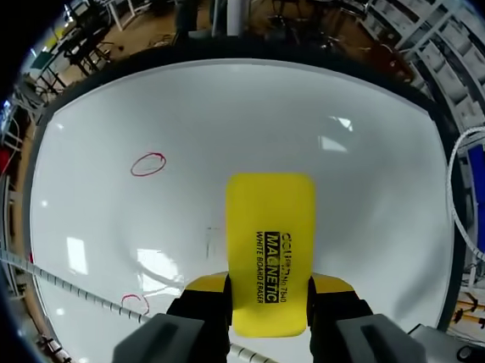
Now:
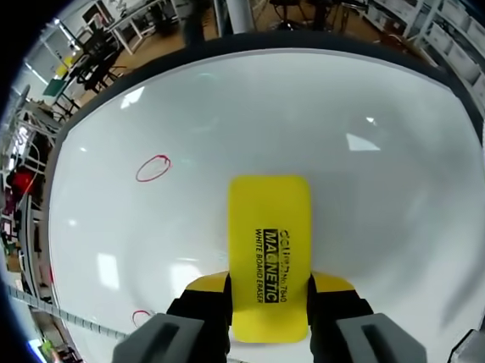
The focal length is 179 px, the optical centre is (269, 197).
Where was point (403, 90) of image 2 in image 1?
[383, 114]
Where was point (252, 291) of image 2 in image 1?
moved
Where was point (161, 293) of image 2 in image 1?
[151, 282]
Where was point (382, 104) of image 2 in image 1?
[361, 127]
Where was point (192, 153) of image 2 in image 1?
[185, 155]
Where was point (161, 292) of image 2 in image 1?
[151, 281]
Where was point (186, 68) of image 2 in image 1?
[184, 64]
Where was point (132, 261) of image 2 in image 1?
[122, 252]
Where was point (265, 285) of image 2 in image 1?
moved
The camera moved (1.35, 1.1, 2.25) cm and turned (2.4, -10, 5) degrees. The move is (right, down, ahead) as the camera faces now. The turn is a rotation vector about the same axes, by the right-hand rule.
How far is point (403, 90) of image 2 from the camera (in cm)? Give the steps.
Match in image 1: (383, 114)
Lens distortion: too large to triangulate
Depth ~ 14.9 cm
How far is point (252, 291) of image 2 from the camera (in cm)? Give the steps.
Match in image 1: it moved, so can't triangulate
Depth ~ 8.9 cm
